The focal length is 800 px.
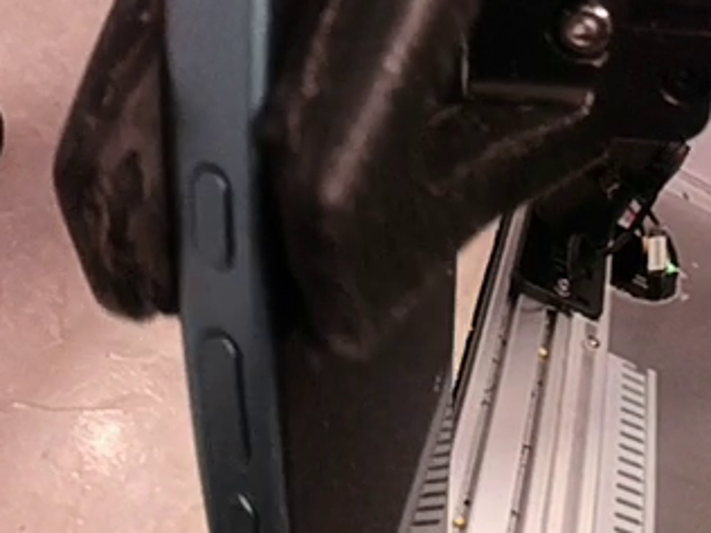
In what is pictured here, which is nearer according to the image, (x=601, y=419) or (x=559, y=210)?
(x=601, y=419)

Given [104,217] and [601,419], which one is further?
[601,419]

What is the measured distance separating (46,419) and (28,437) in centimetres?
1.3

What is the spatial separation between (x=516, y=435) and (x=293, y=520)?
1.307 ft

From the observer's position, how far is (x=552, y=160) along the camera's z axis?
0.287 ft

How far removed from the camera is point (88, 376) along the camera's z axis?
0.380m

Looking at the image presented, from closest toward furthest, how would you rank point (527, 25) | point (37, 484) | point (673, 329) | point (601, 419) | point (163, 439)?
point (527, 25) < point (37, 484) < point (163, 439) < point (601, 419) < point (673, 329)

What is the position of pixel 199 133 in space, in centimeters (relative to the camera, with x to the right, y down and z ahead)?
(-1.0, -0.9, 5.2)

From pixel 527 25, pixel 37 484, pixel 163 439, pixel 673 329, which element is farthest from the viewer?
pixel 673 329

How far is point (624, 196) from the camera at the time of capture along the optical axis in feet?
1.867

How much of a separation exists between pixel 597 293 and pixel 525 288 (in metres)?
0.060

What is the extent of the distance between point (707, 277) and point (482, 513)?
1.189 feet

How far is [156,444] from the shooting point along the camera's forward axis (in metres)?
0.368

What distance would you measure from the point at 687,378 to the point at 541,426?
0.489 feet

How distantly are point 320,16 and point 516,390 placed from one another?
0.441m

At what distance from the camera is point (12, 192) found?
44.6 centimetres

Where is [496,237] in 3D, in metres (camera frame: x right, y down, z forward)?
(0.105, -0.022, 0.588)

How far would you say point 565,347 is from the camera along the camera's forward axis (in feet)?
1.690

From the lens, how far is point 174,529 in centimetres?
33.9

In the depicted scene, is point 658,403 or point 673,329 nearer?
point 658,403

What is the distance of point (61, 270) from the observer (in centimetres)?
41.9

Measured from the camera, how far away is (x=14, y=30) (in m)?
0.557

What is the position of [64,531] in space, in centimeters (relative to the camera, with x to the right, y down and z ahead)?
(-12.9, 11.4, 31.9)
